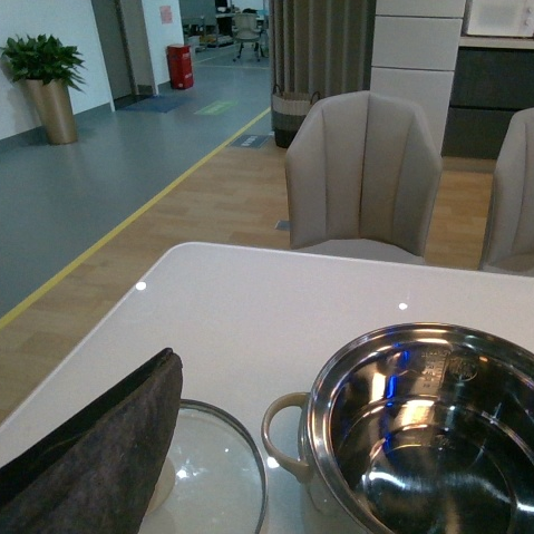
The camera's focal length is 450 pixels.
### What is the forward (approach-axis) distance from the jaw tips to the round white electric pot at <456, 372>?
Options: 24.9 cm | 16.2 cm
24.9 cm

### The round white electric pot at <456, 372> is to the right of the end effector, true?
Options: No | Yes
Yes

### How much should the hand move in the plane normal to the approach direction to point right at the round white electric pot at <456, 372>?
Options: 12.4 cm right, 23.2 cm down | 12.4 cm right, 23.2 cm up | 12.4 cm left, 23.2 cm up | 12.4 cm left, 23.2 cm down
12.4 cm right, 23.2 cm down

